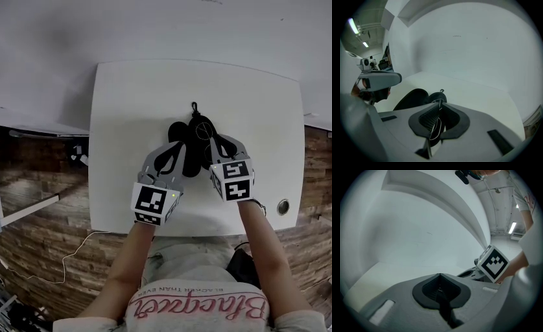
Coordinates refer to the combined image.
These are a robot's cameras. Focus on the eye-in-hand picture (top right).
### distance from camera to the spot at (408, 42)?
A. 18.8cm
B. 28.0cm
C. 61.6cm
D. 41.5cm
D.

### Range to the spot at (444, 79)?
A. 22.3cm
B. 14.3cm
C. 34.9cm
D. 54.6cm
C.

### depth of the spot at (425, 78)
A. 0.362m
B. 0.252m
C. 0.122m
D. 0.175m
A.

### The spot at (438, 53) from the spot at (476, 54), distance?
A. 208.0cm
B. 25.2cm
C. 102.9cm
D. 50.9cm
B.

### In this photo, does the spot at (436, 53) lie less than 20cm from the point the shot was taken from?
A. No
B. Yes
A.

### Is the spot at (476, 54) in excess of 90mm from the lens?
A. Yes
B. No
A.

